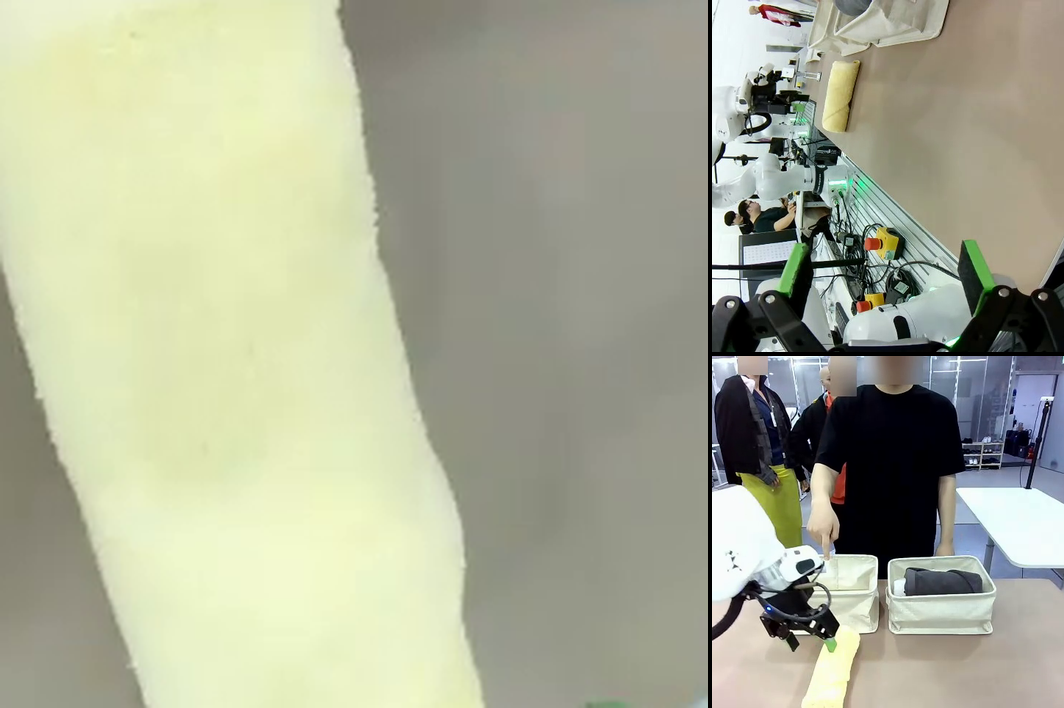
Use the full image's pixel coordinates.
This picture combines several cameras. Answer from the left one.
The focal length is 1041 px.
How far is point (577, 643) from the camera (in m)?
0.301
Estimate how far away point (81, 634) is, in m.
0.260
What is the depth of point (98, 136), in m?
0.176
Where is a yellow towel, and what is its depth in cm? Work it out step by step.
Location: (211, 405)
Opposite edges: (44, 406), (397, 324)
Size in pixels = √((397 - 44)² + (406 - 324)²) = 362 px
Actual size ≈ 7.1 cm
Depth = focal length × actual size / size in pixels = 1041 × 7.1 / 362 = 20.4 cm
